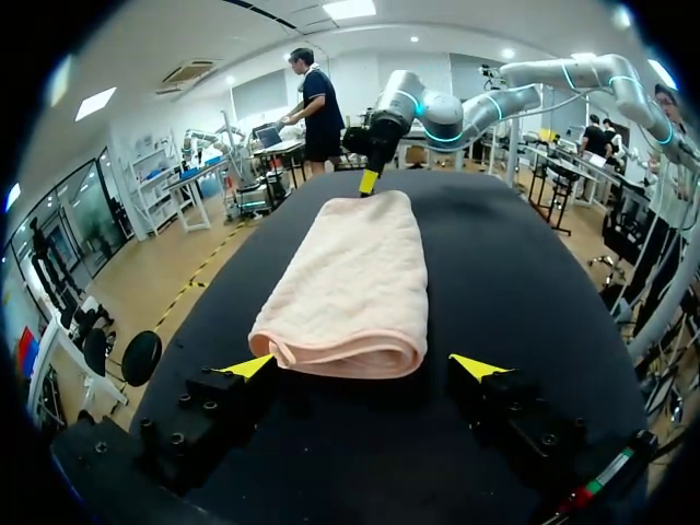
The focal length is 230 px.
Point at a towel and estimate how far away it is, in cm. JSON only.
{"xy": [350, 289], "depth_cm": 24.4}
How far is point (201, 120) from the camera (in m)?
2.744
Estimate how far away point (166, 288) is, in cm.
147.1
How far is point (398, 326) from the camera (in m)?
0.187
